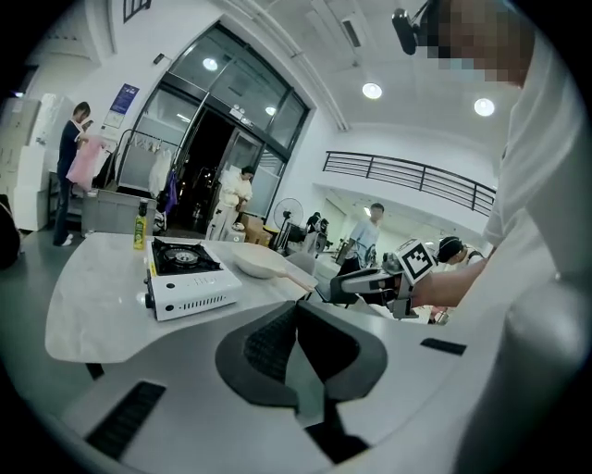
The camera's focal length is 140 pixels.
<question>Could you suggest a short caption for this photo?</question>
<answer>A wide-angle gripper view of a portable stove on a tabletop, with several people in a bright, high-ceilinged room.</answer>
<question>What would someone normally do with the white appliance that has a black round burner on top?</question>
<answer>It is normally used for heating or cooking food.</answer>
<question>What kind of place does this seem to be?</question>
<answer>A large indoor room or workspace</answer>
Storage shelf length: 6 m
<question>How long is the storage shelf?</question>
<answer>6 m</answer>
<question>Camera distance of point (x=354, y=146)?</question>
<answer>392cm</answer>
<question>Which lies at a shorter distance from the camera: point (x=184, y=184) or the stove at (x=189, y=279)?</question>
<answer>the stove at (x=189, y=279)</answer>
